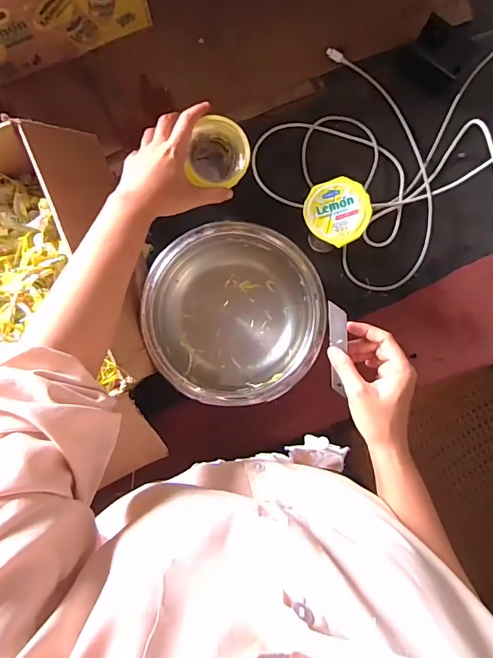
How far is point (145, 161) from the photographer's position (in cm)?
43.7

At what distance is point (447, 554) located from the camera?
1.259ft

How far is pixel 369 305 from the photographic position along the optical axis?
61.7cm

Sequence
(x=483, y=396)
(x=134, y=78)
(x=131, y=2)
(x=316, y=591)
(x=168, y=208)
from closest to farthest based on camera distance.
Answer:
(x=316, y=591) → (x=168, y=208) → (x=131, y=2) → (x=134, y=78) → (x=483, y=396)

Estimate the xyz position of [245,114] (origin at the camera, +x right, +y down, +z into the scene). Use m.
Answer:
(-0.002, -0.310, 0.623)

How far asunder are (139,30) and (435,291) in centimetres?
55.9

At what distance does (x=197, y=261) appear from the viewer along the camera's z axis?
1.921 ft

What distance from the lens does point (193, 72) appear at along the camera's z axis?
62.3 cm

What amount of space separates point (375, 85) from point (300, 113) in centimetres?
11.4

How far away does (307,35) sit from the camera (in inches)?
24.19

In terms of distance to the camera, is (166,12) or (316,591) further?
(166,12)

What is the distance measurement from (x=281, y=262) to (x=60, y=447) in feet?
1.296

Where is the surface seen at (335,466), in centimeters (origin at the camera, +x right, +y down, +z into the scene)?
(9.5, 14.6, 47.5)

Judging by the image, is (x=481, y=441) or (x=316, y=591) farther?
(x=481, y=441)

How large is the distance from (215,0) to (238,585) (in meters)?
0.717

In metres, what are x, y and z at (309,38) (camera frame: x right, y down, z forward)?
(0.090, -0.414, 0.614)

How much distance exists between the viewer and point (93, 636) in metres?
0.200

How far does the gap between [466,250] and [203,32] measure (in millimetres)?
489

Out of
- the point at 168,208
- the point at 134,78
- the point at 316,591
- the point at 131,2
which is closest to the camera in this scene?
the point at 316,591

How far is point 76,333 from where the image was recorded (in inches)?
13.53

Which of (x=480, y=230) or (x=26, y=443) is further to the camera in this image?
(x=480, y=230)

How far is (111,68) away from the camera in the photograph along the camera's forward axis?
61.6cm

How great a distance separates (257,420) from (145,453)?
0.550 feet
